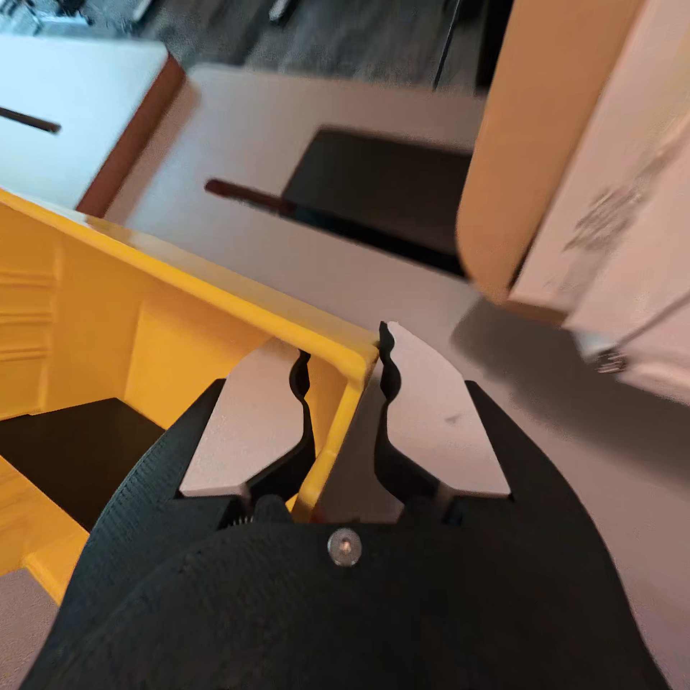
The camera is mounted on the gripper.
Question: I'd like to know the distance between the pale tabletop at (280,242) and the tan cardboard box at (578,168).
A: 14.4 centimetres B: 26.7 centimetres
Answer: B

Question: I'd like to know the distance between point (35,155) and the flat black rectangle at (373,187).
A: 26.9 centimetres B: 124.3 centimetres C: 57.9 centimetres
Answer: C

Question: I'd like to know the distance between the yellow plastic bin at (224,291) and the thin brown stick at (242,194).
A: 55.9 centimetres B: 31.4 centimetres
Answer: B

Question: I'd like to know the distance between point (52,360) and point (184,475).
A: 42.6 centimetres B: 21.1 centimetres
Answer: B

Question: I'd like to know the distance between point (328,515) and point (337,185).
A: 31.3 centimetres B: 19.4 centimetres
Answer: A

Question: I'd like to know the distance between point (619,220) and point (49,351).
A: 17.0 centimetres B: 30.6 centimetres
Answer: B

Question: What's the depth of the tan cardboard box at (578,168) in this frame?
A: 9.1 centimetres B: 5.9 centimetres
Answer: A

